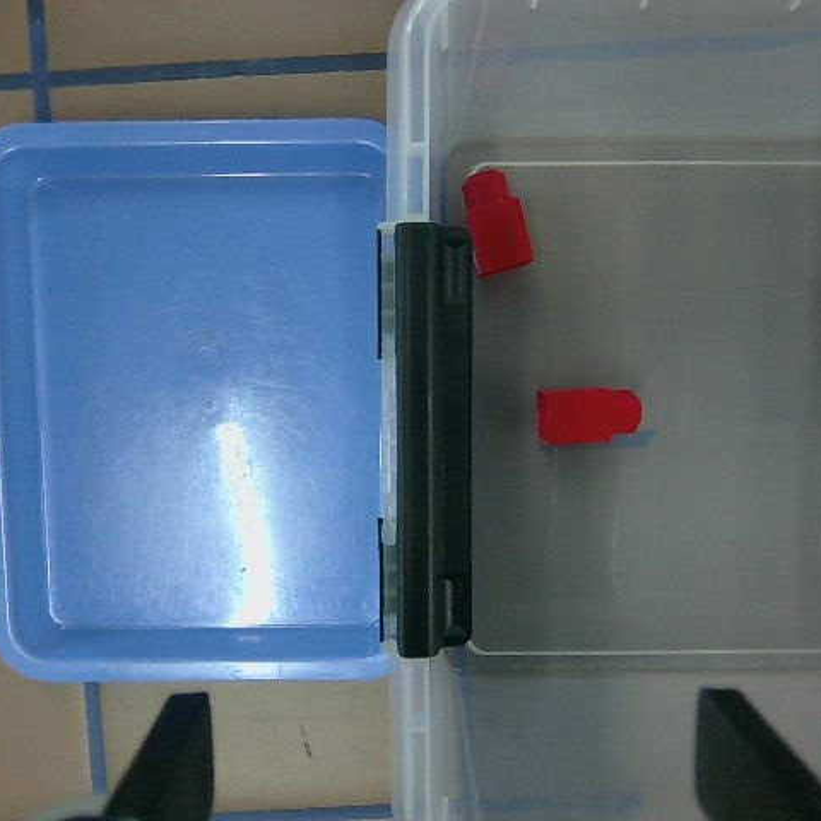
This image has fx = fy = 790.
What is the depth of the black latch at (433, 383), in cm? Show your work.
Actual span ≈ 17.6 cm
Endpoints: (433, 224), (433, 655)
Apparent span = 655 − 224 = 431 px
Depth = focal length × actual span / apparent span = 790 × 17.6 / 431 = 32.3 cm
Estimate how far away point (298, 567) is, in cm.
50.4
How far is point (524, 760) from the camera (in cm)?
51.2
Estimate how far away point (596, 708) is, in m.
0.51
